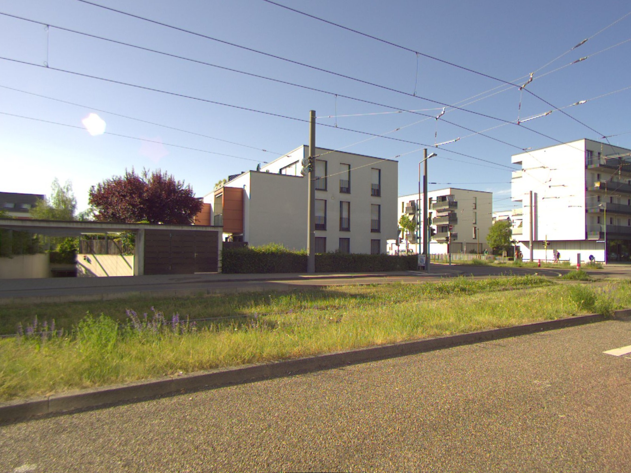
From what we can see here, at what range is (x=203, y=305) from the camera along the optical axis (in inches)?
382

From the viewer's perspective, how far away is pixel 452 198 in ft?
245

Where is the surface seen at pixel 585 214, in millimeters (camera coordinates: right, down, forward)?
(36919, -2877, 52897)

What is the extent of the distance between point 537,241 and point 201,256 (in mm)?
55792

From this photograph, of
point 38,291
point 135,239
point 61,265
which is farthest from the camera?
point 61,265

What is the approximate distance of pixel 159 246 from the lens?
20582 millimetres

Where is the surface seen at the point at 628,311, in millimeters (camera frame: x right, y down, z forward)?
(6927, 1596, 8524)

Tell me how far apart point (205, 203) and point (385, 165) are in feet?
56.5

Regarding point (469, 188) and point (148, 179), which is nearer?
point (148, 179)

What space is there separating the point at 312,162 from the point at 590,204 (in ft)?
158

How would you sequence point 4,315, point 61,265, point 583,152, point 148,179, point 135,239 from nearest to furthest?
point 4,315
point 135,239
point 148,179
point 61,265
point 583,152

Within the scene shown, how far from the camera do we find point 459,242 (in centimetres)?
7631

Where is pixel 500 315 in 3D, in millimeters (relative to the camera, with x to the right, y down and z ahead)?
(3385, 1389, 7073)

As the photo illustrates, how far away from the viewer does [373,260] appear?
27556 millimetres

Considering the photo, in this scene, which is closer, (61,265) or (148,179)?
(148,179)

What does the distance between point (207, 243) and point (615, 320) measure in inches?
731

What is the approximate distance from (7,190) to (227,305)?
69.9m

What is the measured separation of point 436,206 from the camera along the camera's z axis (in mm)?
77344

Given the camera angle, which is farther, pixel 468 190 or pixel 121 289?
pixel 468 190

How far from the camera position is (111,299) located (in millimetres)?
10059

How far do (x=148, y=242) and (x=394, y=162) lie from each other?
21.9m

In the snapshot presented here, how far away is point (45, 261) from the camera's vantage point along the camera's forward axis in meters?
34.5

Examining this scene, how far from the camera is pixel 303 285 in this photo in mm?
14465
